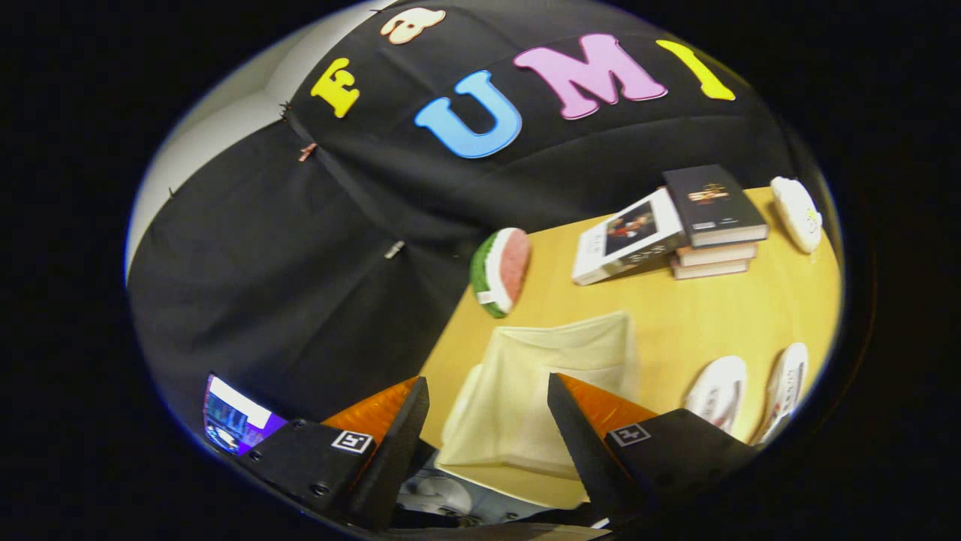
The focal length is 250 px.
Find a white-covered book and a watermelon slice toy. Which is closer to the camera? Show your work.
White-covered book: pixel (627, 237), depth ≈ 43.4 cm
Watermelon slice toy: pixel (501, 270), depth ≈ 58.1 cm
Comparison: 43.4 < 58.1
Closer to the camera: white-covered book
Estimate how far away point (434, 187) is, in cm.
76.9
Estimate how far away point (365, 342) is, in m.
0.723
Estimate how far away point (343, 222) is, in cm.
76.5
